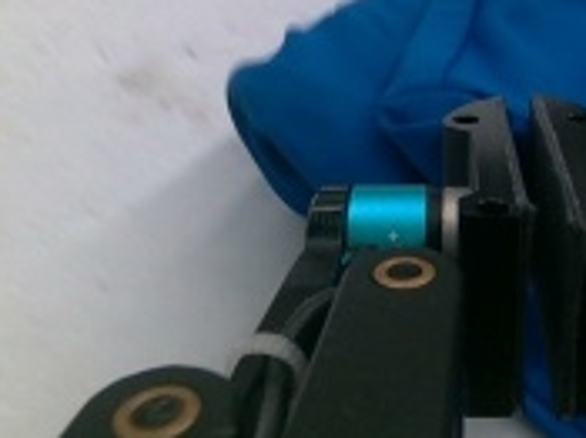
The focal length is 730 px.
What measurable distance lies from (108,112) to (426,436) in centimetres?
14.1

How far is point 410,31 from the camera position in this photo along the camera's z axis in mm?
167

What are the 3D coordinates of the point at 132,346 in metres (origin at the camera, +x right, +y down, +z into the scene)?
(-0.028, 0.023, 0.145)

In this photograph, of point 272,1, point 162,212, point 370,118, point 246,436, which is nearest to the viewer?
point 246,436

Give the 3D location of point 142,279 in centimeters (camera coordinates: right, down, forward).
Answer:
(-2.8, 1.1, 15.3)

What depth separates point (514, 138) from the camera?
4.18 inches

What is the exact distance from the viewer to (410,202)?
89 millimetres

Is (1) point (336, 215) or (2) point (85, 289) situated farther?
(2) point (85, 289)

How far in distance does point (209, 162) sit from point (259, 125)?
31mm

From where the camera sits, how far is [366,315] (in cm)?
6.8

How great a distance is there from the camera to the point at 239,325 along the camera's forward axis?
14.8 cm

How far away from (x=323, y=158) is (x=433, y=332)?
79 mm

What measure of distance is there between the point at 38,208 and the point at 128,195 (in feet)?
0.056

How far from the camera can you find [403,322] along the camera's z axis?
0.218ft

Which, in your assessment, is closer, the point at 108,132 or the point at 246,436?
the point at 246,436

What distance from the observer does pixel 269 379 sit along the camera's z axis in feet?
0.223

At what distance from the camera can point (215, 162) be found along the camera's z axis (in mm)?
172

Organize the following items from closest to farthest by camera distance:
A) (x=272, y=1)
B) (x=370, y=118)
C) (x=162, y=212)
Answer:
1. (x=370, y=118)
2. (x=162, y=212)
3. (x=272, y=1)

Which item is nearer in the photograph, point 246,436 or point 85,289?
point 246,436

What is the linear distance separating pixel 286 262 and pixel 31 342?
4.8cm

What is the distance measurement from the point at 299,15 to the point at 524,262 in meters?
0.141

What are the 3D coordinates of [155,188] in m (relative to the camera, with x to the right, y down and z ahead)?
(-0.028, -0.007, 0.167)

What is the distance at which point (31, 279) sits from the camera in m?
0.152
